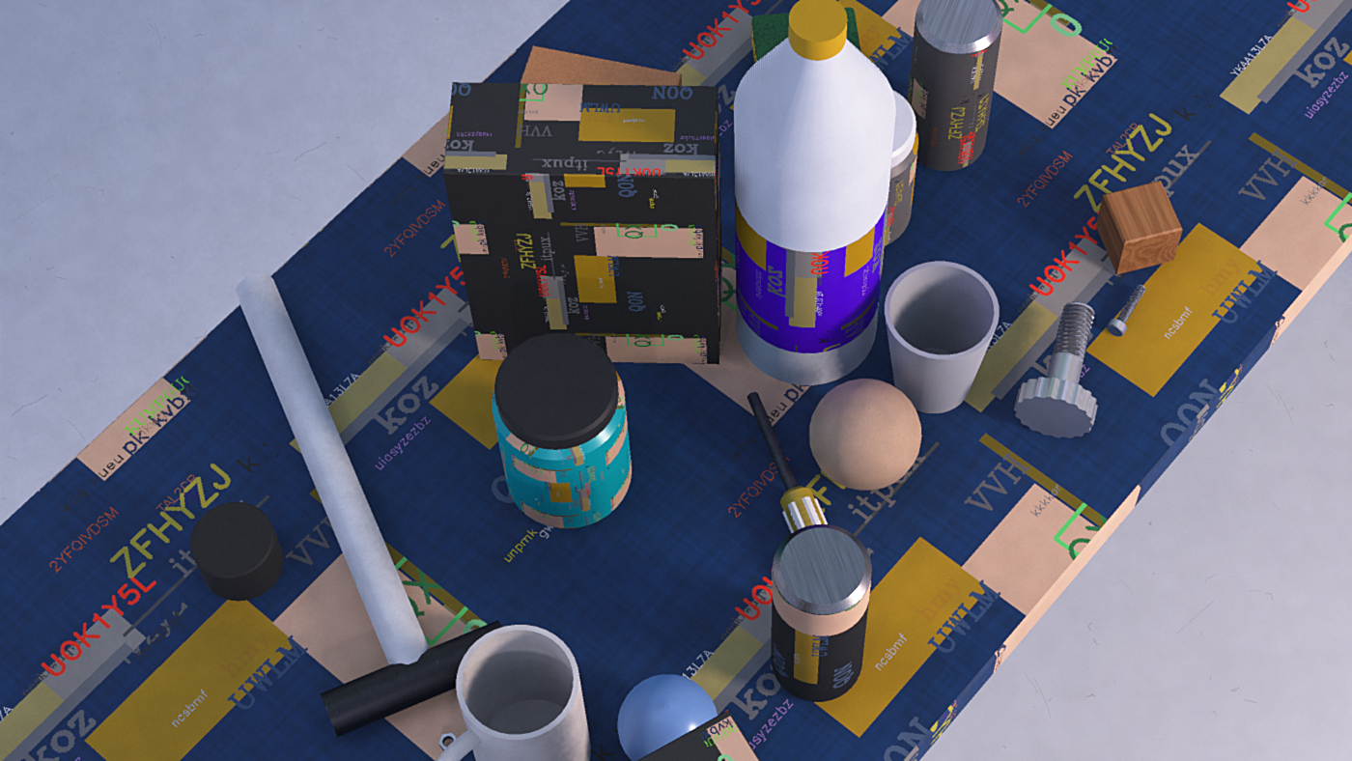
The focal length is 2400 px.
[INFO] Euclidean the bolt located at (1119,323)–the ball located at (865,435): 0.20 meters
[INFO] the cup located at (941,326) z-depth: 1.47 meters
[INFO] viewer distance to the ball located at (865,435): 1.40 meters
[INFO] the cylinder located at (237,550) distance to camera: 1.40 meters
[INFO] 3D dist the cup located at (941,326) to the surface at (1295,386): 0.85 meters
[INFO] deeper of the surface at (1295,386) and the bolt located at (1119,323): the surface at (1295,386)
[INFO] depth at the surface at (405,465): 1.47 meters
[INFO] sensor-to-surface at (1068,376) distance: 1.45 meters
